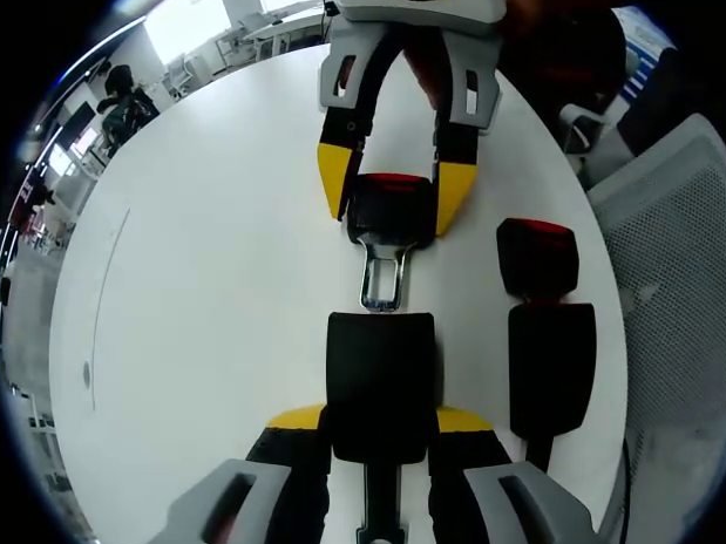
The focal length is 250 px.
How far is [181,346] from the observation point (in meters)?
0.154

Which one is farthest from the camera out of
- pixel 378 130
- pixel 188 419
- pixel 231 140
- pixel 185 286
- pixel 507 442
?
pixel 231 140

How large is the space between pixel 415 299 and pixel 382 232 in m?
0.044

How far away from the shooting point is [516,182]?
17.1 centimetres

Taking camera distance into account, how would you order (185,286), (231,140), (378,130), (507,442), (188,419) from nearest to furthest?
(507,442), (188,419), (185,286), (378,130), (231,140)

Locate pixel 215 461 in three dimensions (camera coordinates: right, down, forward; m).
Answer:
(-0.113, 0.136, 0.119)

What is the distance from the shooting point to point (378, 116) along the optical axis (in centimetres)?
21.7

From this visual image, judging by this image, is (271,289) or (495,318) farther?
(271,289)

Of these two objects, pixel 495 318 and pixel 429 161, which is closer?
pixel 495 318

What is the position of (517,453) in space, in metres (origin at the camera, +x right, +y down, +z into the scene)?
(0.095, 0.111, 0.101)

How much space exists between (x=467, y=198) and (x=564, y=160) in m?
0.148

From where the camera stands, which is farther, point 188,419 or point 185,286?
point 185,286

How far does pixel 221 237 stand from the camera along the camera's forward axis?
18.4 centimetres

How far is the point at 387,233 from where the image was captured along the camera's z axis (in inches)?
5.54

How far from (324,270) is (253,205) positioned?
0.092 metres

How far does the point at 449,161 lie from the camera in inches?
4.75

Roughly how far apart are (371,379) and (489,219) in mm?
136

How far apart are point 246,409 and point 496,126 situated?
0.332 m

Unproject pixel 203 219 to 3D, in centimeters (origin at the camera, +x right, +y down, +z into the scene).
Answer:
(-15.1, -5.1, 19.6)

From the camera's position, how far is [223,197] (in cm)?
20.2

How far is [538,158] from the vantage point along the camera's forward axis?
0.179 metres

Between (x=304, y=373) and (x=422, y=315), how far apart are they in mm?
81

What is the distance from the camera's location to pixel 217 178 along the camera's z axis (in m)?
0.215
